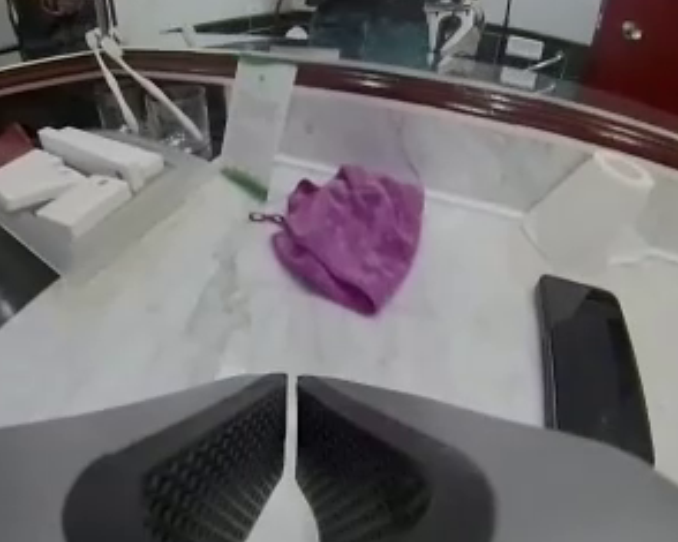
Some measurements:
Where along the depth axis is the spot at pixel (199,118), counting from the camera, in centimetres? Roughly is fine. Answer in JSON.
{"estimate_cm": 39}
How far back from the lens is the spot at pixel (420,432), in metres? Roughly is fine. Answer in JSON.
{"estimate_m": 0.08}
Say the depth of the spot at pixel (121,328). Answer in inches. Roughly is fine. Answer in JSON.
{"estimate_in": 9}
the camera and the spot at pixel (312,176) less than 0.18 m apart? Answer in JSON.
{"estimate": false}
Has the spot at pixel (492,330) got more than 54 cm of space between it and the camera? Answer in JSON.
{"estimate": false}
